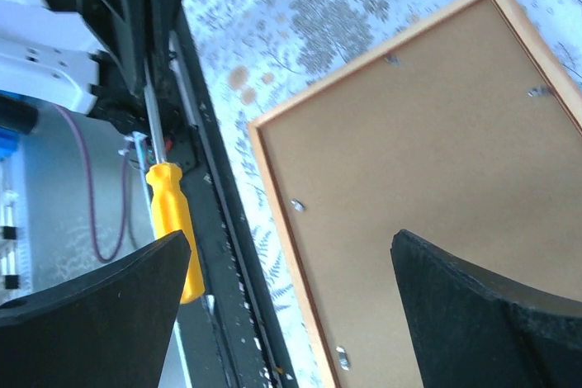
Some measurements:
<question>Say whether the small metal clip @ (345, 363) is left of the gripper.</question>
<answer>No.</answer>
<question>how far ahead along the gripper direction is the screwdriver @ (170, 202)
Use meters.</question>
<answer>0.02 m.</answer>
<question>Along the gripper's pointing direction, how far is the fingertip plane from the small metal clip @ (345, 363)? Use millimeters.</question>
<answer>23 mm.</answer>
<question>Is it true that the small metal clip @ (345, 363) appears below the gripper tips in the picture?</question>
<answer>Yes.</answer>
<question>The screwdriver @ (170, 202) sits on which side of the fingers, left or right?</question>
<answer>Left.</answer>
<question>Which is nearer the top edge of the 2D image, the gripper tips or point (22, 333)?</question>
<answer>The gripper tips.</answer>
